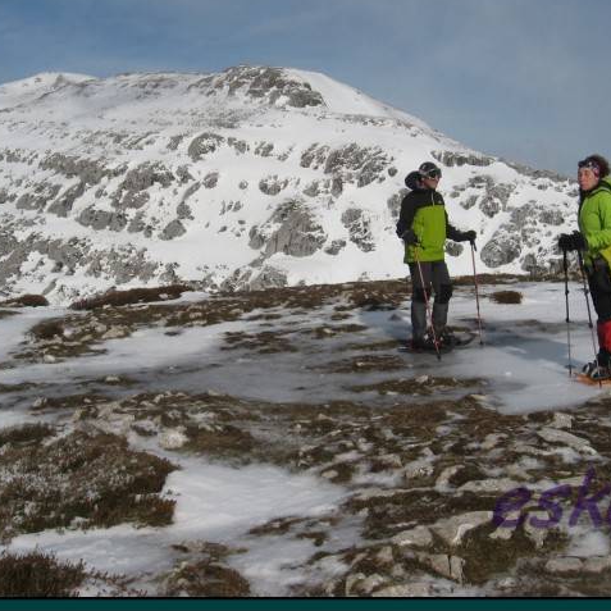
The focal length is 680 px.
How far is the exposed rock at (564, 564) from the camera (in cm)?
548.4
